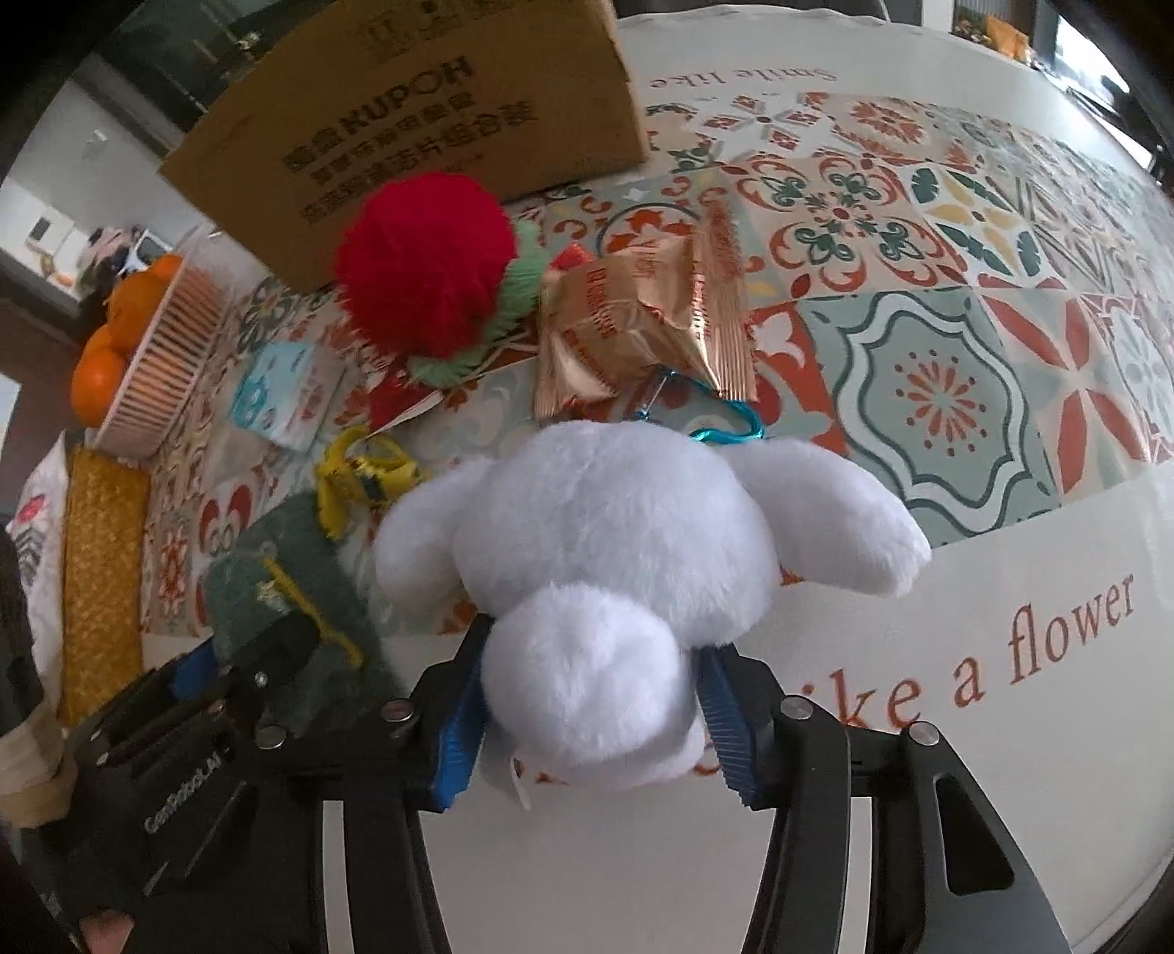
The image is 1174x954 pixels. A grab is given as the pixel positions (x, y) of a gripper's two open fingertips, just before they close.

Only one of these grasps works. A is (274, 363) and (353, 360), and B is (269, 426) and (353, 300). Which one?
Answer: A

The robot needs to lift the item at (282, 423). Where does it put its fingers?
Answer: [[263, 459], [318, 341]]

